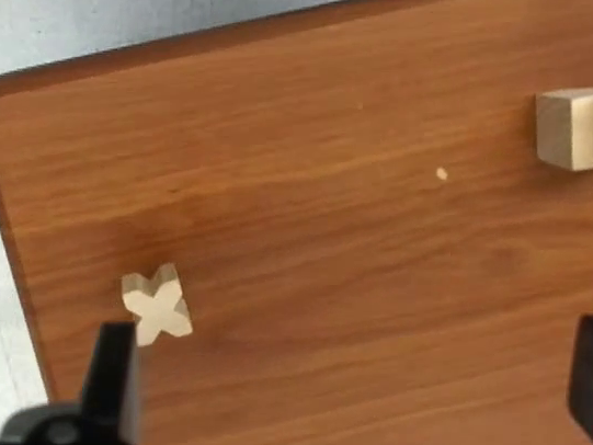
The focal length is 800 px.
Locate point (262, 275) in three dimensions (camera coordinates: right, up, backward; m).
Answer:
(-0.015, -0.024, -0.356)

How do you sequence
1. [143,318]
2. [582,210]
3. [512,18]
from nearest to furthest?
[143,318], [512,18], [582,210]

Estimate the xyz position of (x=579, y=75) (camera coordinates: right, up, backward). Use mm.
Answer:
(120, 63, -362)

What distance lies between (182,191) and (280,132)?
0.048 meters

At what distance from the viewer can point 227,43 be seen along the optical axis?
1.088 feet

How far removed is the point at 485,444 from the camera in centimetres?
39.9

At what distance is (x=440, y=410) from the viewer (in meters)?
0.390

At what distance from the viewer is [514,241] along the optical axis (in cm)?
37.6

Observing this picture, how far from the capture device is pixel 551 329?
391 mm

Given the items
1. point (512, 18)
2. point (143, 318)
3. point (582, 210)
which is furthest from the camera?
point (582, 210)

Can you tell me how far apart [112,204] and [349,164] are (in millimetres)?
103

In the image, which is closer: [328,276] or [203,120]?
[203,120]

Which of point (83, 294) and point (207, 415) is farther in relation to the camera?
point (207, 415)

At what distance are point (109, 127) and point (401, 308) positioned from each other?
0.155 metres

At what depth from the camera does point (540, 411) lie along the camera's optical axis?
15.78 inches

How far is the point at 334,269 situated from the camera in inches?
14.24

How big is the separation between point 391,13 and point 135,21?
0.763m

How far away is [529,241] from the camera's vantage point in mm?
377

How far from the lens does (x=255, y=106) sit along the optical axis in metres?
0.337

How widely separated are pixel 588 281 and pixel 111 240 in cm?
22.1

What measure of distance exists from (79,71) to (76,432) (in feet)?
0.771

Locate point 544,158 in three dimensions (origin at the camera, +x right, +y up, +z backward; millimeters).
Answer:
(106, 27, -362)

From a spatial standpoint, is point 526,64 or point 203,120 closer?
point 203,120
